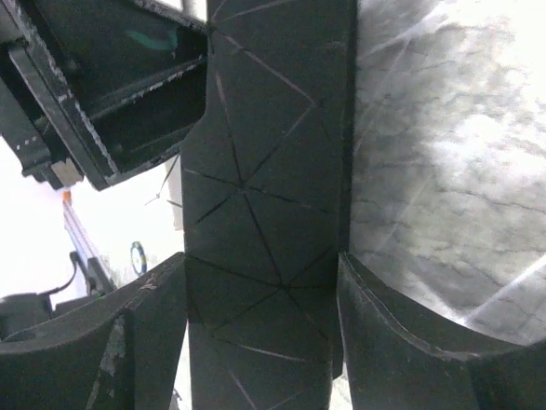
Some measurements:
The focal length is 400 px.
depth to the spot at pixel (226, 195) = 13 cm
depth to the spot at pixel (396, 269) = 16 cm
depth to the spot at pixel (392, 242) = 16 cm
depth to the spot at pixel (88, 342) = 7 cm
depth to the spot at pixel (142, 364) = 10 cm
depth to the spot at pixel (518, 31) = 11 cm
